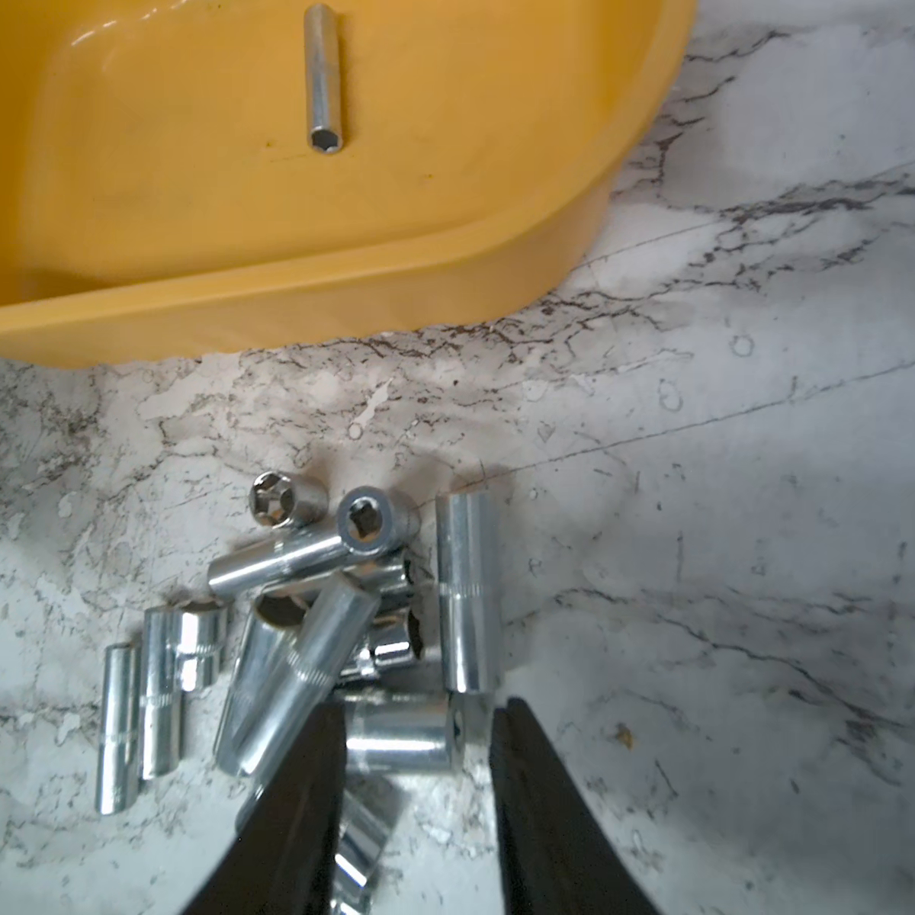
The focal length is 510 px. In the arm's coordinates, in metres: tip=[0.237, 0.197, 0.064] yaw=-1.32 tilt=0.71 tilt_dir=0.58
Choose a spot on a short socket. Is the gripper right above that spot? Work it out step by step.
Short socket: at (399, 742)
Going straight down, the gripper lands at: (466, 685)
Offset right in the image ~ -0.017 m
Offset up in the image ~ -0.014 m
Image right, in the arm's axes = (cos(yaw), sin(yaw)) = (cos(-1.32), sin(-1.32)) = (0.248, -0.969)
Image up, in the arm's axes = (-sin(yaw), cos(yaw)) = (0.969, 0.248)
Move = offset right * image right + offset up * image up = -0.017 * (0.248, -0.969) + (-0.014) * (0.969, 0.248) = (-0.018, 0.013) m
Goal = tip + move = (0.237, 0.197) + (-0.018, 0.013) = (0.219, 0.210) m
Length of the move = sqrt((-0.018)**2 + 0.013**2) = 0.022 m
Lined up (within 0.02 m)? 0.022 >= 0.02, so no
